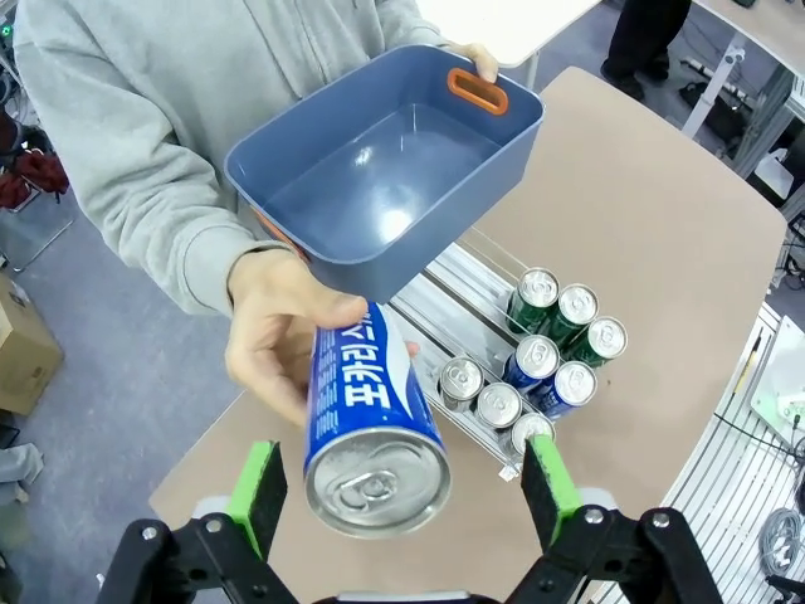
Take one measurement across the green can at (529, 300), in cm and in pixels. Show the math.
Real span ≈ 5.0 cm
Opposite edges: (514, 292), (549, 311)
Span in pixels = √((549 - 514)² + (311 - 292)²) = 40 px
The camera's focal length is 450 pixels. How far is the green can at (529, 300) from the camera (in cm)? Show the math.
Depth = focal length · real span / span in pixels = 450 · 5.0 / 40 = 56.2 cm
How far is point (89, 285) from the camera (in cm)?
176.4
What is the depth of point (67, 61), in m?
0.30
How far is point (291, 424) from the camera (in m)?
0.64
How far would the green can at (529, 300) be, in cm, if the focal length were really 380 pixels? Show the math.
Depth = focal length · real span / span in pixels = 380 · 5.0 / 40 = 47.5 cm
